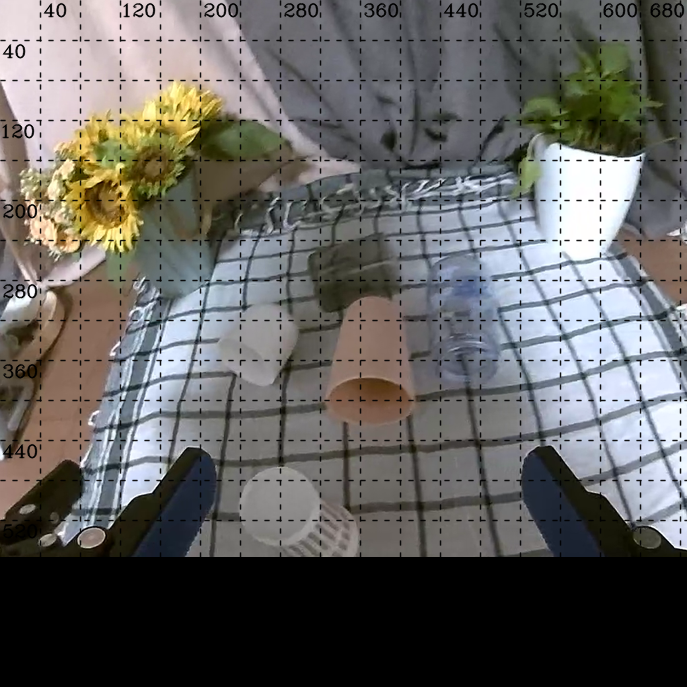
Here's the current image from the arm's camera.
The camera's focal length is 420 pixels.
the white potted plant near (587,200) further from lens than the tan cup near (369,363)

Yes

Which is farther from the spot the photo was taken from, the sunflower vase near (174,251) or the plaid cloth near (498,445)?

The sunflower vase

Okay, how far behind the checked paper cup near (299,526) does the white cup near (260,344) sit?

16.6 cm

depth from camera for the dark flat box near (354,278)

48.2 cm

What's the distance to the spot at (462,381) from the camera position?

37.1 cm

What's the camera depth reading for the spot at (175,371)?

44.9 cm

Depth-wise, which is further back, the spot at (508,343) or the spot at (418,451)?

The spot at (508,343)

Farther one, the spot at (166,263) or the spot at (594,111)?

The spot at (166,263)

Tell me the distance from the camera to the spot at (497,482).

28.9 cm

